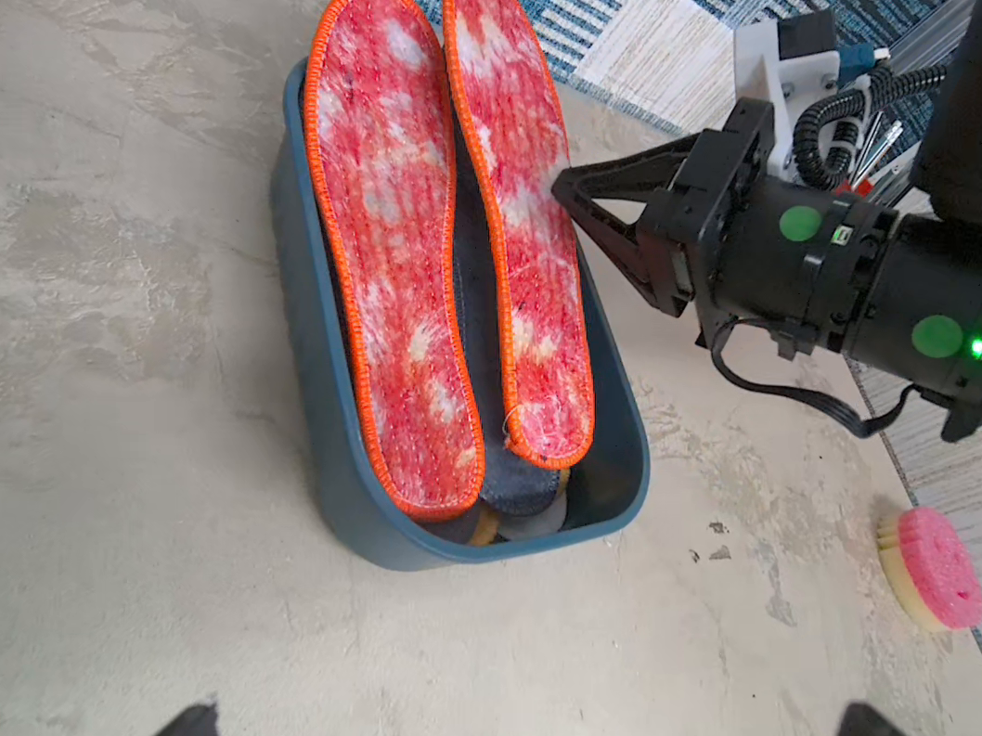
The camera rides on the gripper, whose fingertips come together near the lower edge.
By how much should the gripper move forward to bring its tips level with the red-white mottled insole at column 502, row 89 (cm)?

27

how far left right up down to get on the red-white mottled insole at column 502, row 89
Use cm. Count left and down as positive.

(1, -7)

